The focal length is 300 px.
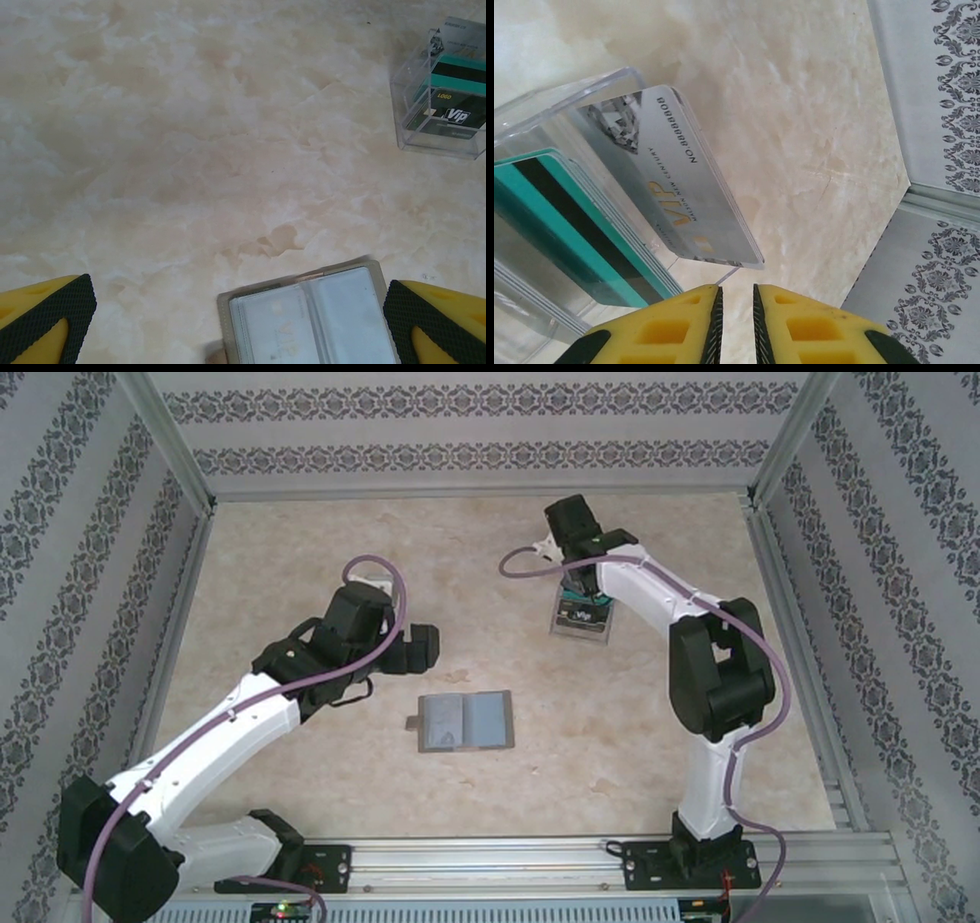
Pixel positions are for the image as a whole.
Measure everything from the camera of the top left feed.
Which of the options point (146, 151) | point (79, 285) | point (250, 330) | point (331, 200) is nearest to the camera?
point (79, 285)

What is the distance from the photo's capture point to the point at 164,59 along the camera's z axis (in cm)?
31.8

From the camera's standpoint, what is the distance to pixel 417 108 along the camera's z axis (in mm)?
329

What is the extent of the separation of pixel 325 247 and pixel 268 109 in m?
0.154

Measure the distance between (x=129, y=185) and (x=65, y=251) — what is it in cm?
7.5

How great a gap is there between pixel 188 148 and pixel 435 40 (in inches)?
11.48

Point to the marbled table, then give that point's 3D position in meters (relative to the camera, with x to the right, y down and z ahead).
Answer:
(190, 137), at (-0.047, -0.047, 0.297)

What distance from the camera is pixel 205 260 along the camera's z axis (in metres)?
0.265

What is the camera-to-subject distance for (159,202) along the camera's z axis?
0.894ft

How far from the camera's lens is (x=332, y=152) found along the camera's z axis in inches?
12.74

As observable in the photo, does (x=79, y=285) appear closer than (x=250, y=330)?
Yes

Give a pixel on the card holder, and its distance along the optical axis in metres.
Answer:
(305, 319), 0.257 metres

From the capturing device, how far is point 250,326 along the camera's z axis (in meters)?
0.248

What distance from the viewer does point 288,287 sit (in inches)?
10.35

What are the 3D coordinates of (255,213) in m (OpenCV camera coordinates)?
(0.017, 0.028, 0.287)

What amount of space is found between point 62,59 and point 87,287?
28.9cm

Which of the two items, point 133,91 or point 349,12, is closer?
point 133,91

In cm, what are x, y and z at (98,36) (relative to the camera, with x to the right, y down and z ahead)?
(-14.6, -15.5, 31.1)

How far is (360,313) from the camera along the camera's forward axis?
0.269 meters
